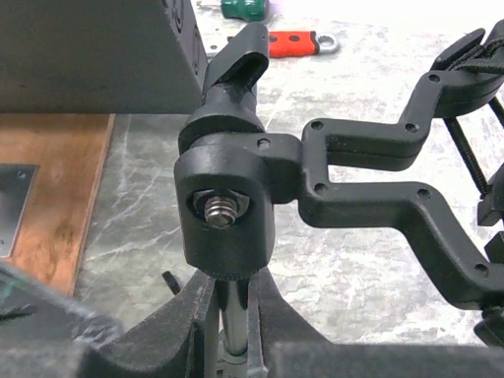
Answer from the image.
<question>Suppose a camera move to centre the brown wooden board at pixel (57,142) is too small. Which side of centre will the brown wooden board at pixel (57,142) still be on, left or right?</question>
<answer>Left</answer>
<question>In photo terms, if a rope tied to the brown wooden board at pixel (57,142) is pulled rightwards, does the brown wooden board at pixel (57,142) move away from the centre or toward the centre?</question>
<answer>Toward the centre</answer>
